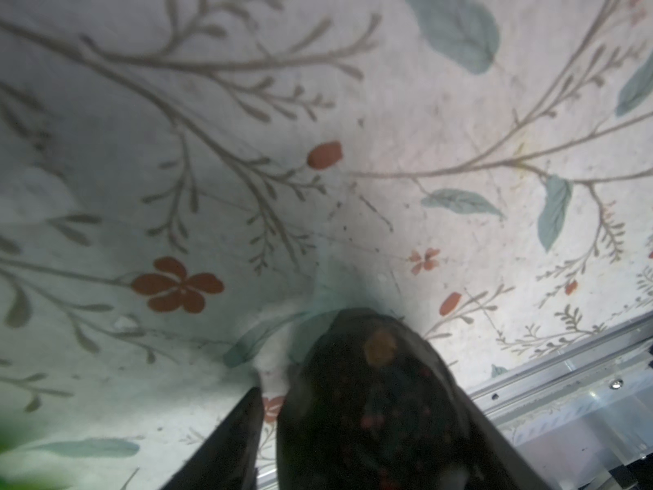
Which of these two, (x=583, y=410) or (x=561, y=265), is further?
(x=583, y=410)

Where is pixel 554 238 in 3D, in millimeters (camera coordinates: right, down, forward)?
(82, -2, 92)

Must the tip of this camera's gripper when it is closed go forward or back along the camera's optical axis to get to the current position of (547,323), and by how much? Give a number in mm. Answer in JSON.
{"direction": "forward", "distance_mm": 28}

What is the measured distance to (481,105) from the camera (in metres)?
0.062

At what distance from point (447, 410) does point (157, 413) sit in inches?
3.67

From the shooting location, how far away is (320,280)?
8.1 centimetres

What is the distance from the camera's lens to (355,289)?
0.086 meters

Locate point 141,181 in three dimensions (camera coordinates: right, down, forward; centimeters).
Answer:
(-3.7, -1.2, 5.9)

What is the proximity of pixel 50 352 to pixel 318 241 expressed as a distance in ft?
0.238

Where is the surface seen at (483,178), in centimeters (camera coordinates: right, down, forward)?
(4.4, -1.7, 7.3)

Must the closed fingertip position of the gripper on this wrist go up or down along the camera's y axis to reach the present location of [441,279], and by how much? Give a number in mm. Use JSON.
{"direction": "up", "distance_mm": 40}

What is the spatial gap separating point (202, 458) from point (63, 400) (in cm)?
5.0

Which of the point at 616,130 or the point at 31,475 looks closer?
the point at 616,130

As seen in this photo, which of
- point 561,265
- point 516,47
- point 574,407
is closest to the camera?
point 516,47

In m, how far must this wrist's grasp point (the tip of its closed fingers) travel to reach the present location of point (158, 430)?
0.069

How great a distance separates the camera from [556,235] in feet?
0.298

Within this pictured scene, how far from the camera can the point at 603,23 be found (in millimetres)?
57

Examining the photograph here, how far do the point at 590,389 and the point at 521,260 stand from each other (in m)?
0.178

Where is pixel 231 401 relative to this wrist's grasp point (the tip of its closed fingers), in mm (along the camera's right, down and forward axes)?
(-42, 2, 9)

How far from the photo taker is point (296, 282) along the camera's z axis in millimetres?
80

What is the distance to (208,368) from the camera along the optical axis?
0.300 ft

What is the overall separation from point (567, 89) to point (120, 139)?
0.101m

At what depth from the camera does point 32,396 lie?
84 millimetres

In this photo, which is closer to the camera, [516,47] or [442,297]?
[516,47]

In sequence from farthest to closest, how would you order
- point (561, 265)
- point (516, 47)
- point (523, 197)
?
point (561, 265), point (523, 197), point (516, 47)

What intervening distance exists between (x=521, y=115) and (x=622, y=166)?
4.9 cm

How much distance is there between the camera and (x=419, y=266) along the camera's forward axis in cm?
8.6
